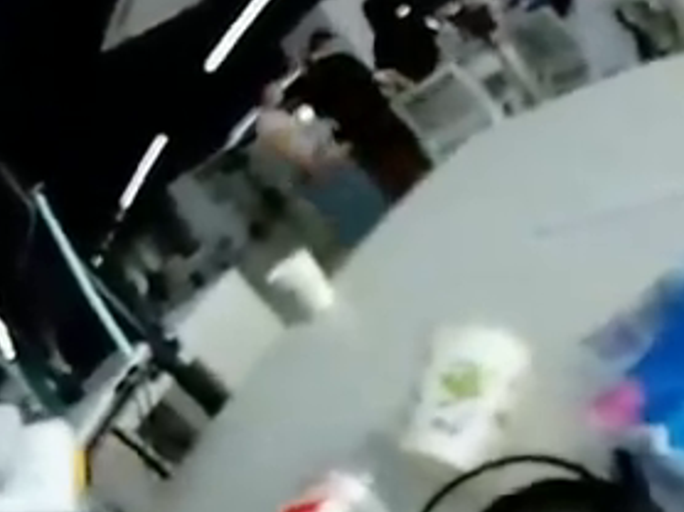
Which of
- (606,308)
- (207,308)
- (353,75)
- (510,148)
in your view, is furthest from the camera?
(353,75)

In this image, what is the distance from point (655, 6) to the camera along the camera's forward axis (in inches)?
89.09

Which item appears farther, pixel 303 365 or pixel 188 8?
pixel 188 8

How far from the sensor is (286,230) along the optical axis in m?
4.84

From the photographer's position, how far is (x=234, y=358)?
209.4 centimetres

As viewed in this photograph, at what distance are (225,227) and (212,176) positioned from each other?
50.7 cm

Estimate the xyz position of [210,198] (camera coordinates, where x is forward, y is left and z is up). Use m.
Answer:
(4.825, 1.242, 0.582)

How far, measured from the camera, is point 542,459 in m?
0.22

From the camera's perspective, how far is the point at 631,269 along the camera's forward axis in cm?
33.4

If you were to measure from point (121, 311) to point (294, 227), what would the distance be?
4.06 meters

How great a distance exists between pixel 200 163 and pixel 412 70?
93.67 inches

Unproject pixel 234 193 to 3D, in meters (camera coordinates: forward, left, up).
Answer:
(4.848, 1.009, 0.617)

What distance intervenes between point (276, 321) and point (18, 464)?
6.800ft

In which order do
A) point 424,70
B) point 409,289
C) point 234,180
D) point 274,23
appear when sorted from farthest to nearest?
point 234,180 > point 274,23 > point 424,70 > point 409,289

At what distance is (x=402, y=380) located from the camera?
42.6 cm

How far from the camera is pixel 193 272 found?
15.815ft

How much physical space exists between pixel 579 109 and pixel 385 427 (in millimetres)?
681

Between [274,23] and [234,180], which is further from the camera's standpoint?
[234,180]

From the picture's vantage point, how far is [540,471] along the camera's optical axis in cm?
23.9

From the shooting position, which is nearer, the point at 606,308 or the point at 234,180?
the point at 606,308

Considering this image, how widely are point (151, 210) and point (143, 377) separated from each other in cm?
446.7

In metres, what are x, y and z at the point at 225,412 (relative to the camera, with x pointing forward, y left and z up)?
(0.711, 0.172, -0.214)

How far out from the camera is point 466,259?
55.1 cm
